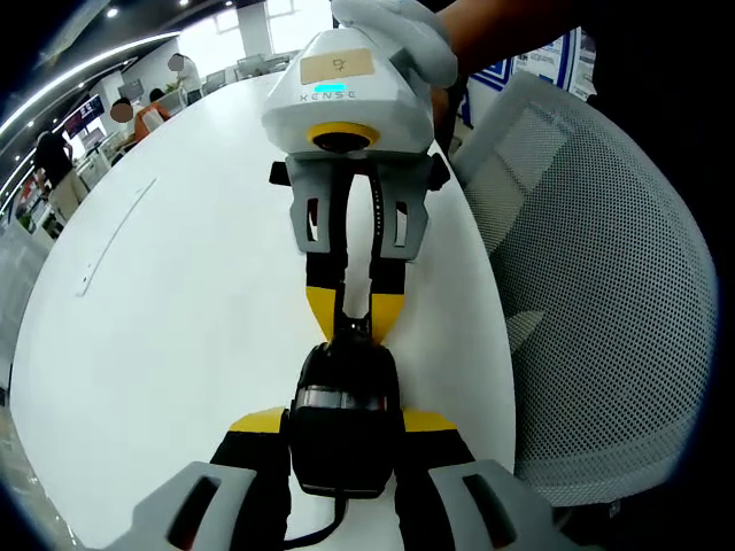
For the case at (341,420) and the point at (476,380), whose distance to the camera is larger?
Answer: The point at (476,380)
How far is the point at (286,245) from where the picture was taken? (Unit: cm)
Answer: 23.6 cm
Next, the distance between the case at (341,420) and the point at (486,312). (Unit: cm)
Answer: 16.9 cm
